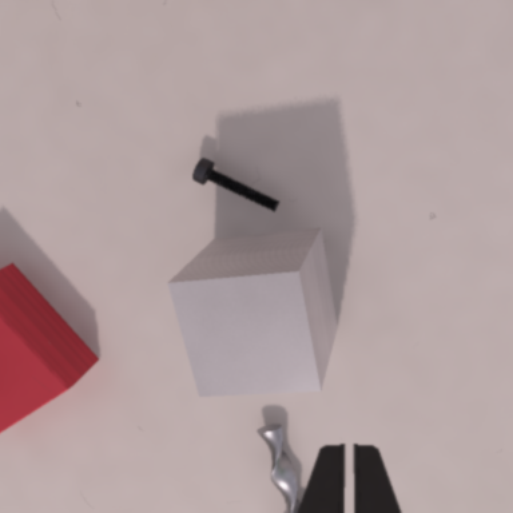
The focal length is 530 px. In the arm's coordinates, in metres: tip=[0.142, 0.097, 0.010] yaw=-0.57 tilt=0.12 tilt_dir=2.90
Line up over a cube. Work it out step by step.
Cube: at (257, 314)
Where the gripper would land: (379, 256)
Error right in the image ≈ -0.037 m
Error up in the image ≈ -0.005 m
Image right, in the arm's axes = (cos(yaw), sin(yaw)) = (cos(-0.57), sin(-0.57)) = (0.842, -0.540)
Image up, in the arm's axes = (-sin(yaw), cos(yaw)) = (0.540, 0.842)
Move = error right * image right + error up * image up = -0.037 * (0.842, -0.540) + (-0.005) * (0.540, 0.842) = (-0.034, 0.016) m
Goal = tip + move = (0.142, 0.097) + (-0.034, 0.016) = (0.108, 0.113) m
Length of the move = sqrt((-0.034)^2 + 0.016^2) = 0.038 m
Lined up already (within 0.02 m)? 0.038 >= 0.02, so no
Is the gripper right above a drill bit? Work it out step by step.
Drill bit: at (281, 466)
Where the gripper would land: (379, 256)
Error right in the image ≈ -0.042 m
Error up in the image ≈ -0.099 m
Image right, in the arm's axes = (cos(yaw), sin(yaw)) = (cos(-0.57), sin(-0.57)) = (0.842, -0.540)
Image up, in the arm's axes = (-sin(yaw), cos(yaw)) = (0.540, 0.842)
Move = error right * image right + error up * image up = -0.042 * (0.842, -0.540) + (-0.099) * (0.540, 0.842) = (-0.089, -0.061) m
Goal = tip + move = (0.142, 0.097) + (-0.089, -0.061) = (0.053, 0.036) m
Length of the move = sqrt((-0.089)^2 + (-0.061)^2) = 0.108 m
Lined up (within 0.02 m)? 0.108 >= 0.02, so no
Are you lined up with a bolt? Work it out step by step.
Bolt: at (230, 185)
Where the gripper would land: (379, 256)
Error right in the image ≈ -0.055 m
Error up in the image ≈ 0.029 m
Image right, in the arm's axes = (cos(yaw), sin(yaw)) = (cos(-0.57), sin(-0.57)) = (0.842, -0.540)
Image up, in the arm's axes = (-sin(yaw), cos(yaw)) = (0.540, 0.842)
Move = error right * image right + error up * image up = -0.055 * (0.842, -0.540) + 0.029 * (0.540, 0.842) = (-0.031, 0.054) m
Goal = tip + move = (0.142, 0.097) + (-0.031, 0.054) = (0.111, 0.151) m
Length of the move = sqrt((-0.031)^2 + 0.054^2) = 0.062 m
Lined up (within 0.02 m)? 0.062 >= 0.02, so no
